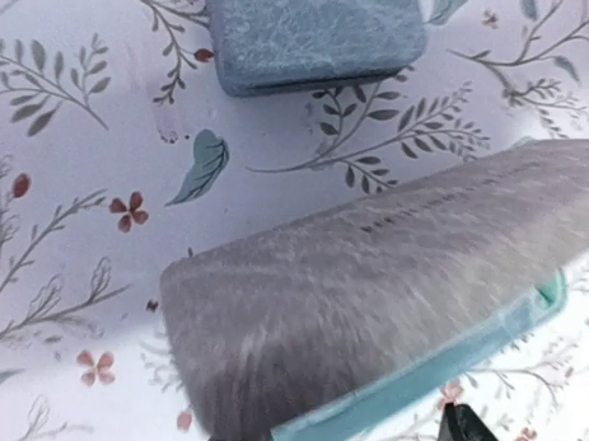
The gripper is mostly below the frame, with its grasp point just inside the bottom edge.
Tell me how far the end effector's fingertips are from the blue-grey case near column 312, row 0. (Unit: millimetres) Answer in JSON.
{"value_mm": 114}

